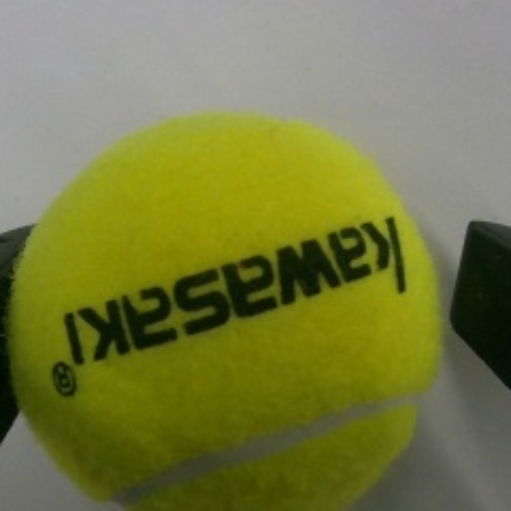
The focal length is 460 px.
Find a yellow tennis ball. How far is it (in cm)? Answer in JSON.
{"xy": [224, 303], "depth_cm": 6.1}
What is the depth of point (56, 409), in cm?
6.6
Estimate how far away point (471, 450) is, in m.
0.10
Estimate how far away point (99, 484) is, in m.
0.07
